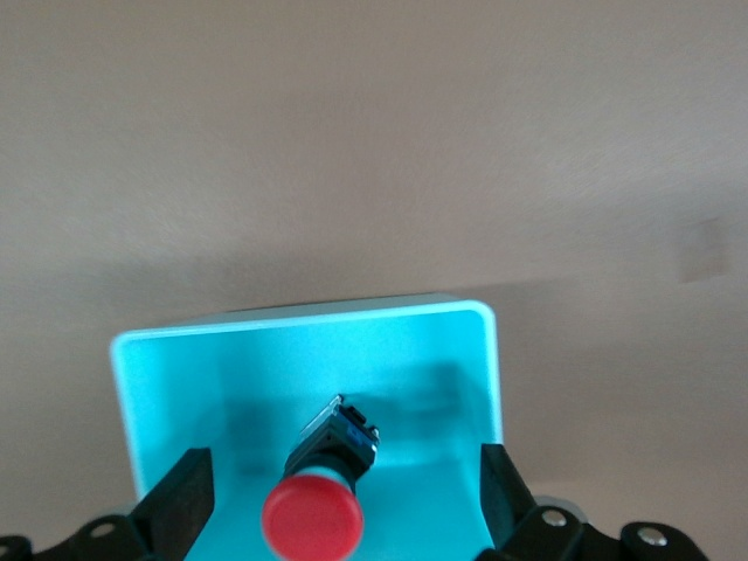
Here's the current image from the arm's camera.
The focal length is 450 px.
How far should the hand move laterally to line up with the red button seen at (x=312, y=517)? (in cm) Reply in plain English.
Roughly 1.4 cm to the left for the red button seen at (x=312, y=517).

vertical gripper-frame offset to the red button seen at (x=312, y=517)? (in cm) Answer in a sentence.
It's 2.3 cm down.

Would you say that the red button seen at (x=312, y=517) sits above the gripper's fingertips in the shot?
No.

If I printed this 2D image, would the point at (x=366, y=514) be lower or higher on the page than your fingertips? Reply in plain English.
The point at (x=366, y=514) is lower in the 2D image.

